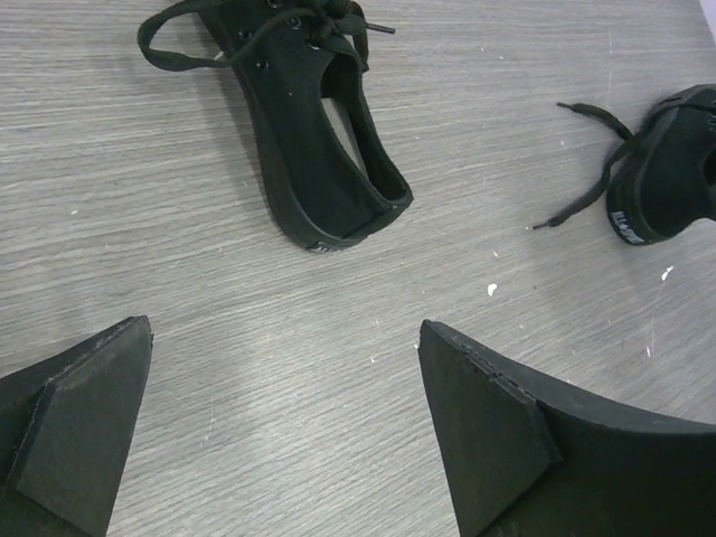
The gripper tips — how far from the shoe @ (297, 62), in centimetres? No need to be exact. 15
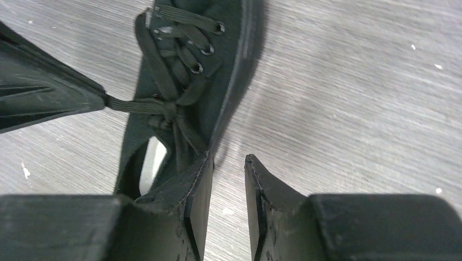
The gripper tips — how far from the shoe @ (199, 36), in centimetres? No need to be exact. 9
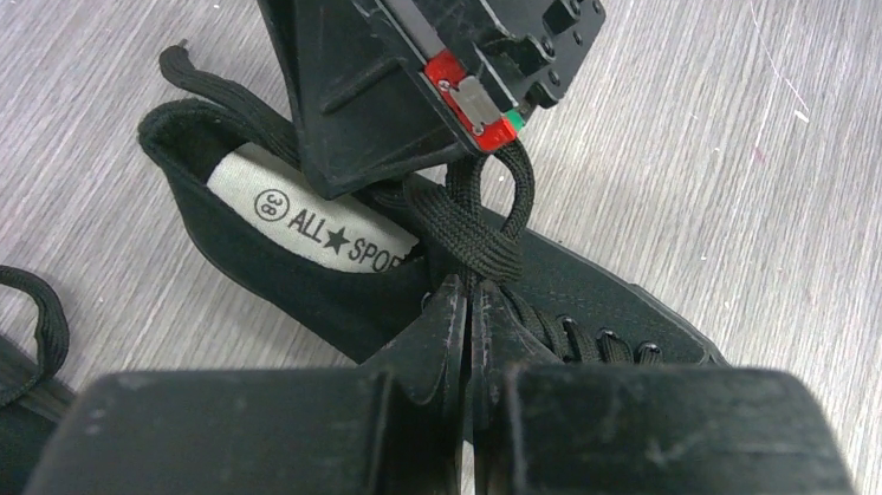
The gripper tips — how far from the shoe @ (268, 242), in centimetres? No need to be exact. 7
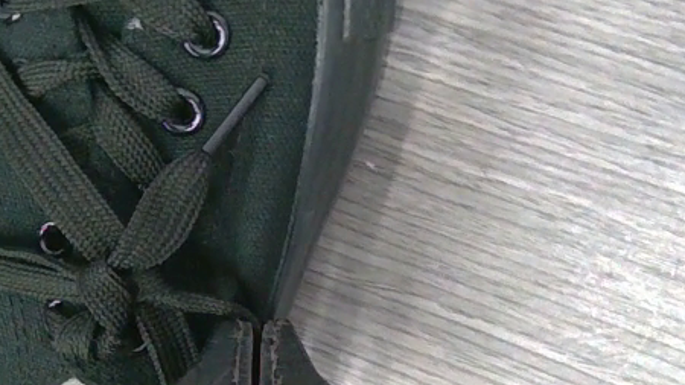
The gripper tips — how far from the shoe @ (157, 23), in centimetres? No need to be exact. 7
